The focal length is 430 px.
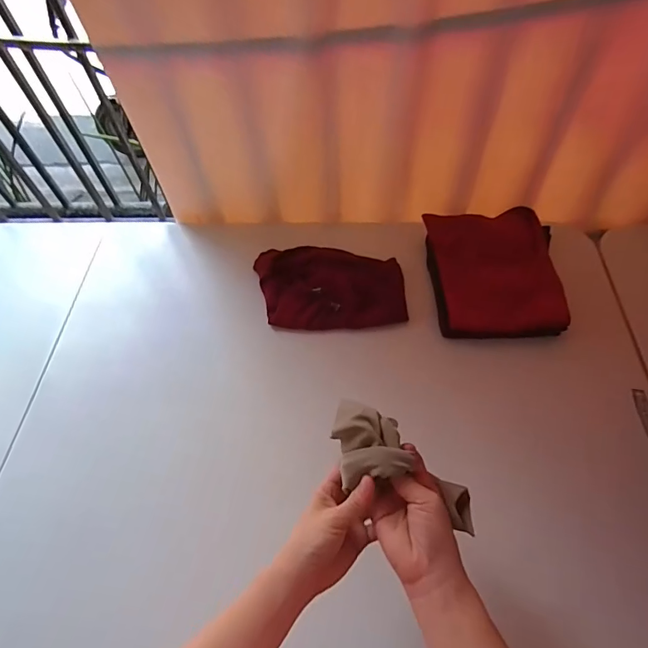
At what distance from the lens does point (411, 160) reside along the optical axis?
0.712 meters

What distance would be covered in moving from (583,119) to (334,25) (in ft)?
1.302

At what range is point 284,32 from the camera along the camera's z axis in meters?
0.548

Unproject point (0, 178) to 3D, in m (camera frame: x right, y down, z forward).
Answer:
(-0.666, -0.300, 0.885)

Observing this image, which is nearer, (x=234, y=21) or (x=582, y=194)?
(x=234, y=21)

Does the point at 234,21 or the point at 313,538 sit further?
the point at 234,21

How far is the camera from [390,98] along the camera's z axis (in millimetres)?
626

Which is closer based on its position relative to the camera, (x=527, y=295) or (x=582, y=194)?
(x=527, y=295)

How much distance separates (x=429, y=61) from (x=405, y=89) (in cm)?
4.7

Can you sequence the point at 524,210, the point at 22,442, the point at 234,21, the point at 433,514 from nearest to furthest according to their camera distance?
1. the point at 433,514
2. the point at 234,21
3. the point at 22,442
4. the point at 524,210

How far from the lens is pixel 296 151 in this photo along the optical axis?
0.701 m

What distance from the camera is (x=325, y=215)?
2.685 ft

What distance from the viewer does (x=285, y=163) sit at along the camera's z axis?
0.721 meters

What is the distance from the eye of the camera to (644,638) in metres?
0.487

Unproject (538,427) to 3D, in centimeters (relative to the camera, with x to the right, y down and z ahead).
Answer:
(31.3, 15.1, 62.5)

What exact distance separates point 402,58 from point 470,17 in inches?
3.60

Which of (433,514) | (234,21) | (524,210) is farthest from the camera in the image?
(524,210)

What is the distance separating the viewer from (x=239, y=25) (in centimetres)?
54.2

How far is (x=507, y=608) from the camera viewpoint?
566 mm

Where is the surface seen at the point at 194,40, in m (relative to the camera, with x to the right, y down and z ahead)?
(-0.167, -0.365, 0.553)

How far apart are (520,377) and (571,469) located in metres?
0.140

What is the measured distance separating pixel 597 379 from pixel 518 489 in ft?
0.634

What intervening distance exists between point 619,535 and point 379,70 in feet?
2.243
